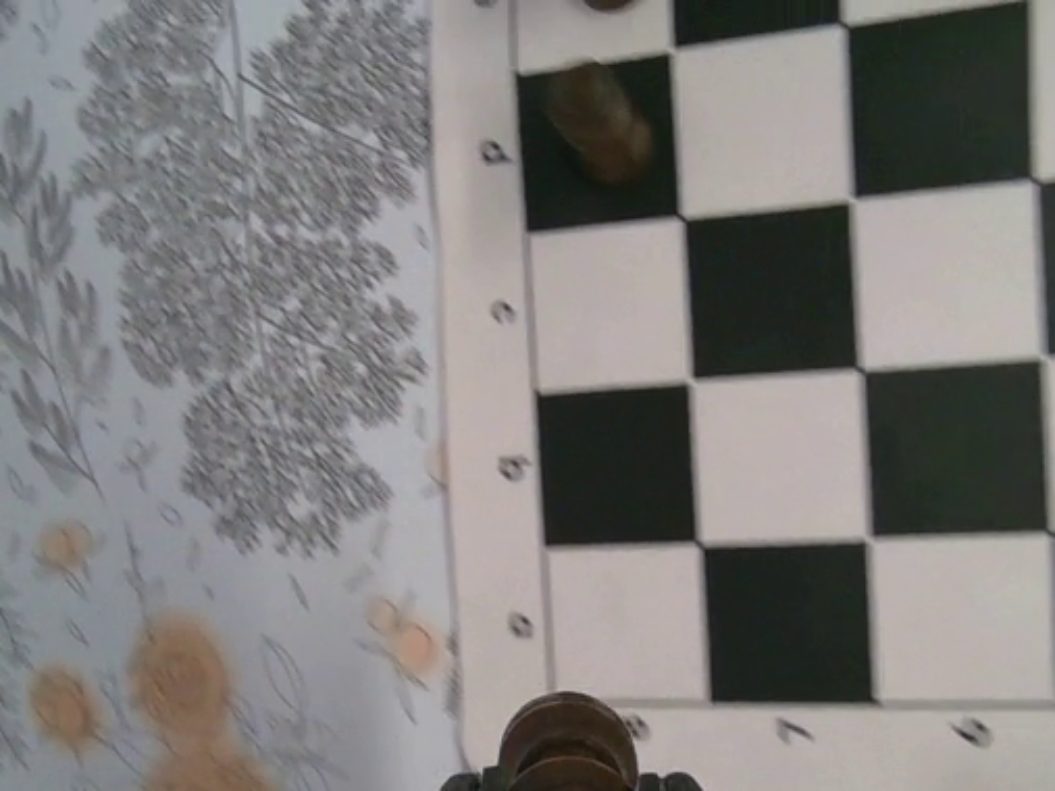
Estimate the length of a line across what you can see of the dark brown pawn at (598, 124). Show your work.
Actual size ~ 1.5 cm
Edge pixels: (568, 144), (631, 103)
Size in the image = sqrt((631 - 568)**2 + (144 - 103)**2) = 75 px
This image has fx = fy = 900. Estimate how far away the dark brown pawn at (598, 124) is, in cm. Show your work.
Depth = focal length * actual size / size in the image = 900 * 1.5 / 75 = 18.0 cm
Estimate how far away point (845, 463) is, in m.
0.199
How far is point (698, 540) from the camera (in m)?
0.207
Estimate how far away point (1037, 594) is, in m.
0.191
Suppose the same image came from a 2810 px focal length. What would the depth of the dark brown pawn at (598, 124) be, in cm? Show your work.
Depth = focal length * actual size / size in the image = 2810 * 1.5 / 75 = 56.2 cm
